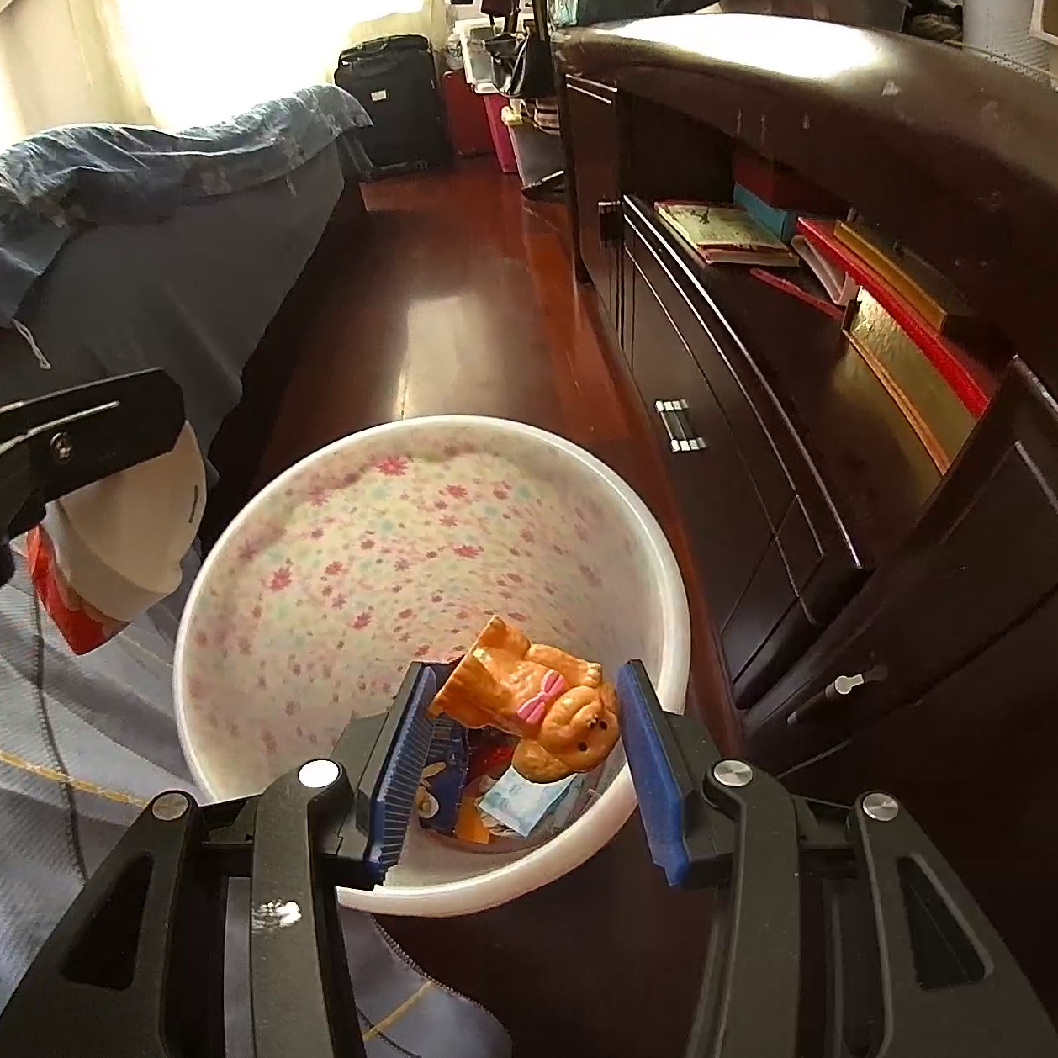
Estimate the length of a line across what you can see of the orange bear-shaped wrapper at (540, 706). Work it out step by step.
Actual size ≈ 3.7 cm
Opposite edges: (464, 655), (608, 752)
Apparent size = √((608 - 464)² + (752 - 655)²) = 174 px
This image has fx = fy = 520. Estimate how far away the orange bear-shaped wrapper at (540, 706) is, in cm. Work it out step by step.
Distance from the camera = focal length × actual size / apparent size = 520 × 3.7 / 174 = 11.1 cm
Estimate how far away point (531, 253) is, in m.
1.260
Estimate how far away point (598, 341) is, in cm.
98.7
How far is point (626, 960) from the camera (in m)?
0.412
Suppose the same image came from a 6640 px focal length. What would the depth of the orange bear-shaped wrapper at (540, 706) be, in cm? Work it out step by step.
Distance from the camera = focal length × actual size / apparent size = 6640 × 3.7 / 174 = 141.2 cm
